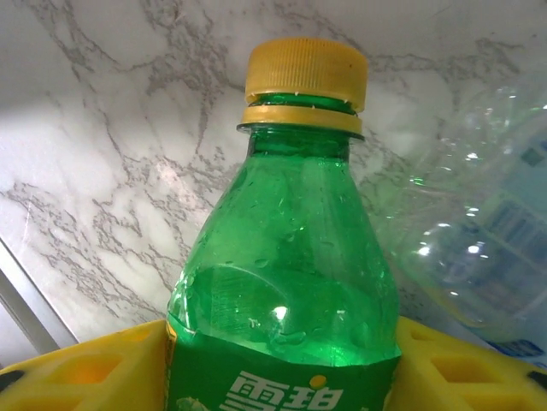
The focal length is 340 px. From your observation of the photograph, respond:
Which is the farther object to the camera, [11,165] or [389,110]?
[11,165]

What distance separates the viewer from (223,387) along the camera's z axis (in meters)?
0.07

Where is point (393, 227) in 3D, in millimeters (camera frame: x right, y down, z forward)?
(41, 6, 114)

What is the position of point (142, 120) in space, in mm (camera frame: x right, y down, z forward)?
(-48, -32, 122)

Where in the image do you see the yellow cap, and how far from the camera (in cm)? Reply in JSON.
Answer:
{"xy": [306, 73], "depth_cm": 7.4}

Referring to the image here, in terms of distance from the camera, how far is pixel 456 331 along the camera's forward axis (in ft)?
0.38

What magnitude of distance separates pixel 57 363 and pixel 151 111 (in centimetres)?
8.6

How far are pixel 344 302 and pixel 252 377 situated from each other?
0.02 metres

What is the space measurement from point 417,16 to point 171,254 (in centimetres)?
11.7

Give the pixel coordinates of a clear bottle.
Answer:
(487, 214)

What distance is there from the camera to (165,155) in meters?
0.12

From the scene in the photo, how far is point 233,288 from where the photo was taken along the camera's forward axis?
6.7 cm

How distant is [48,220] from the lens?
13.3 cm

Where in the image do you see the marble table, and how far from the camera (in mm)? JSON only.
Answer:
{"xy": [102, 171], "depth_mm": 127}

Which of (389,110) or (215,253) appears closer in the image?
(215,253)

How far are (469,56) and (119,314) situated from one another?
0.511ft

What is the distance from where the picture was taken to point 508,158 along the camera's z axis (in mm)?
106

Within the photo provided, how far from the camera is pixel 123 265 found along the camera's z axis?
131 millimetres

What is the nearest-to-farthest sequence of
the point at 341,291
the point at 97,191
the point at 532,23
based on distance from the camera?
the point at 341,291 < the point at 532,23 < the point at 97,191

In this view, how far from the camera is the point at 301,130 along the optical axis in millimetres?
77

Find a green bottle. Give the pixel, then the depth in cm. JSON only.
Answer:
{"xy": [286, 257], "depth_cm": 6.8}
